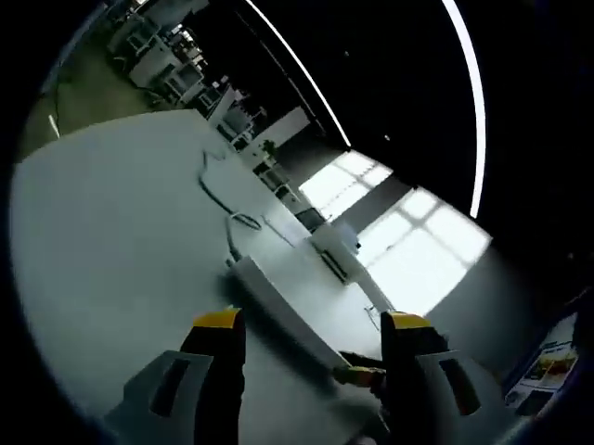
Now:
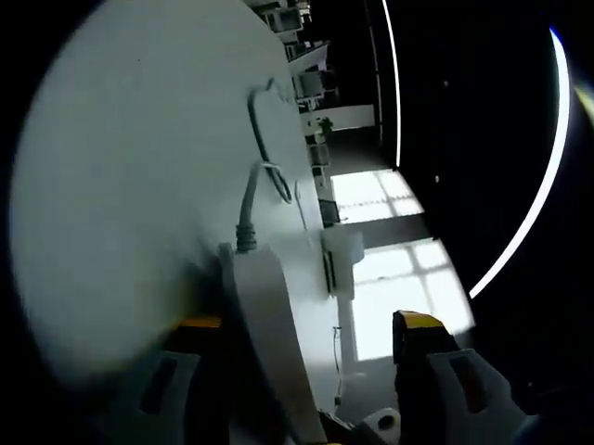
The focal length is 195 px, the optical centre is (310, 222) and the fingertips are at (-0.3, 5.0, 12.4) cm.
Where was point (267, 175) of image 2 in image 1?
[237, 221]
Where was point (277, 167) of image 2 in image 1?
[240, 212]
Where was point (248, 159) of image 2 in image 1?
[218, 217]
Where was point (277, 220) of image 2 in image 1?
[260, 253]
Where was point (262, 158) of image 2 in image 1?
[228, 212]
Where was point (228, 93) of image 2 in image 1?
[176, 178]
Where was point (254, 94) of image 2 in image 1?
[201, 175]
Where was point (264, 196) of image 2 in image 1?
[241, 237]
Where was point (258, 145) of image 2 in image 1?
[220, 205]
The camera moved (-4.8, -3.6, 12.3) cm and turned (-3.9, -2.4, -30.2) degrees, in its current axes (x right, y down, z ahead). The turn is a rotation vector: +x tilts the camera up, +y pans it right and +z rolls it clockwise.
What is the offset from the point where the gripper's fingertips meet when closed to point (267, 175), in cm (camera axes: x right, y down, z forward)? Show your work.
In image 1: (237, 221)
Lens distortion: small
With the camera's turn undone = (237, 221) rotated by (3.9, 2.4, 30.2) degrees = (259, 174)
Parallax in x = 259 - 267 = -8 px, too small to triangulate
Estimated depth ~ 25.7 cm
Right of the camera ~ -5.8 cm
Down from the camera ~ -6.4 cm
From the fingertips = (right, down, depth) - fingertips = (-5.8, -6.4, 25.7) - (-0.3, 5.0, 12.4) = (-5.5, -11.4, 13.3) cm
Would closing now pinch that exact spot? no
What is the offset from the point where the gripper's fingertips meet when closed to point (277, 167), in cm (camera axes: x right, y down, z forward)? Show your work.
In image 1: (240, 212)
Lens distortion: too large to triangulate
Estimated depth ~ 28.0 cm
Right of the camera ~ -5.0 cm
Down from the camera ~ -8.2 cm
From the fingertips = (right, down, depth) - fingertips = (-5.0, -8.2, 28.0) - (-0.3, 5.0, 12.4) = (-4.7, -13.2, 15.6) cm
Would closing now pinch that exact spot? no
